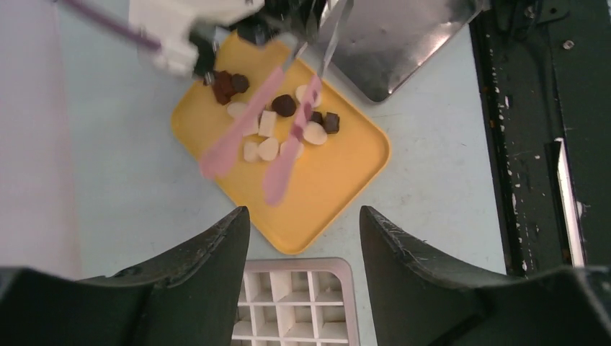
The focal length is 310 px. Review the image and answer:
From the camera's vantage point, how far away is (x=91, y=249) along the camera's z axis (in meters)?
0.570

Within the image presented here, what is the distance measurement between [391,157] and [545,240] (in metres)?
0.201

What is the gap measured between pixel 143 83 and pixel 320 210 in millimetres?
382

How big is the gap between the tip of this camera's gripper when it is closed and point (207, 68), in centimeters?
10.7

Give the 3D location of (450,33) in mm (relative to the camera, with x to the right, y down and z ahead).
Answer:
(181, -177, 388)

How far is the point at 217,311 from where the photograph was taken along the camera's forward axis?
3.83 inches

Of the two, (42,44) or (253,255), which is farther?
(42,44)

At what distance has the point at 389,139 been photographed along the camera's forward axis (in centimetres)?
39.9

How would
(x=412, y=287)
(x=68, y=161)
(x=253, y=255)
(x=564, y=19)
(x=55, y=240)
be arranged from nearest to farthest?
(x=412, y=287)
(x=564, y=19)
(x=253, y=255)
(x=55, y=240)
(x=68, y=161)

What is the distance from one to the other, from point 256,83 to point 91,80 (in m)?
0.345

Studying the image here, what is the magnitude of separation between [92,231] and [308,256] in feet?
1.377

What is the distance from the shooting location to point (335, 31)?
16.78 inches

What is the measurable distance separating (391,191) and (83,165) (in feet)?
1.832

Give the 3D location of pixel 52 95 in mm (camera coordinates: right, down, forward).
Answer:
(-481, -147, 578)

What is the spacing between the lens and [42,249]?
1.726 ft

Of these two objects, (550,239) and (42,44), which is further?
(42,44)

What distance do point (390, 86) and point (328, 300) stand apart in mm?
286

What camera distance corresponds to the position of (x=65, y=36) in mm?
593

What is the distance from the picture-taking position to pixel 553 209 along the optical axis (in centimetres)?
35.5

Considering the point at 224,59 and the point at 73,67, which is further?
the point at 73,67

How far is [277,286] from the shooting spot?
0.409 metres

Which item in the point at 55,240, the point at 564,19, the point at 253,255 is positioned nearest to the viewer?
the point at 564,19

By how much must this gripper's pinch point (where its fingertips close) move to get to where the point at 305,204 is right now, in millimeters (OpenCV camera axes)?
(0, 26, 295)

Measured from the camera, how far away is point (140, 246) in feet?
1.759

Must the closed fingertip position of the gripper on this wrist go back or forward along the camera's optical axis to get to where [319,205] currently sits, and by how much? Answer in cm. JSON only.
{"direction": "forward", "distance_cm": 28.9}

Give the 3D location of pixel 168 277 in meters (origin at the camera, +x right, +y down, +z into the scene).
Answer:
(-0.030, 0.022, 0.067)

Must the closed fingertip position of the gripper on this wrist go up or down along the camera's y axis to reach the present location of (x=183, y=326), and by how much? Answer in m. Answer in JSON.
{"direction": "down", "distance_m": 0.018}
